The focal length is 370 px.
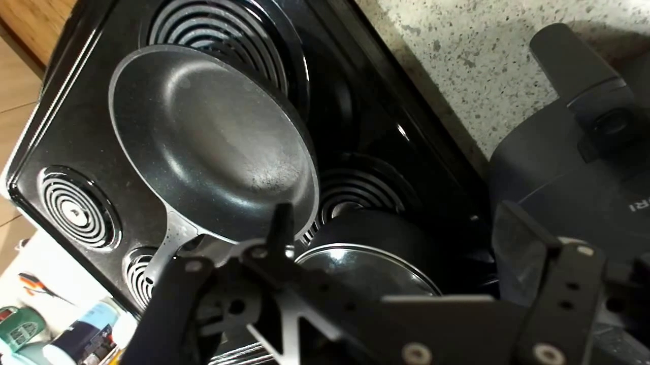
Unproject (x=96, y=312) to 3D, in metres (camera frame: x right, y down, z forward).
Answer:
(-0.539, 0.301, 0.869)

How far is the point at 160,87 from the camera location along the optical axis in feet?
1.466

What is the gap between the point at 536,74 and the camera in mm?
386

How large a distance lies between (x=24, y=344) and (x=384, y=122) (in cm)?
126.5

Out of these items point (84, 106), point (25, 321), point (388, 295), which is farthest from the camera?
point (25, 321)

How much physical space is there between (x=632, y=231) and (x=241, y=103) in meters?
0.379

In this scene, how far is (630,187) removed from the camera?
212 millimetres

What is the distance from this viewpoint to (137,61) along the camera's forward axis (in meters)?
0.384

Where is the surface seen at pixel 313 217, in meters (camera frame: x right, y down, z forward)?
(-0.016, 0.038, 0.414)

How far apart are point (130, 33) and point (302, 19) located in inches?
9.24

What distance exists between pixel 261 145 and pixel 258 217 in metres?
0.096

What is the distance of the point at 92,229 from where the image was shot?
2.248ft

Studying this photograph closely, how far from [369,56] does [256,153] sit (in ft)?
0.609

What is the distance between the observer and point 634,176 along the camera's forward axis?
0.217 meters

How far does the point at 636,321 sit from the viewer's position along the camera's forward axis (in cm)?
11.3

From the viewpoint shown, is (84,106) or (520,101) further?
(84,106)

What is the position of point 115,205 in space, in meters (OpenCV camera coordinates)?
(-0.365, 0.037, 0.641)

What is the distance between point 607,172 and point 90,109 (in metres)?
0.624

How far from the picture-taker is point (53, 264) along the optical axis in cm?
89.7

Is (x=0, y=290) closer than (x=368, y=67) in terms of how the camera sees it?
No

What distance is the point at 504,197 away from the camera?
31.0cm

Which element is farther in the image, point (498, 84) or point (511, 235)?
point (498, 84)

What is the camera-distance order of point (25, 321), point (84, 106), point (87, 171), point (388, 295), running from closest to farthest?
point (388, 295) → point (84, 106) → point (87, 171) → point (25, 321)
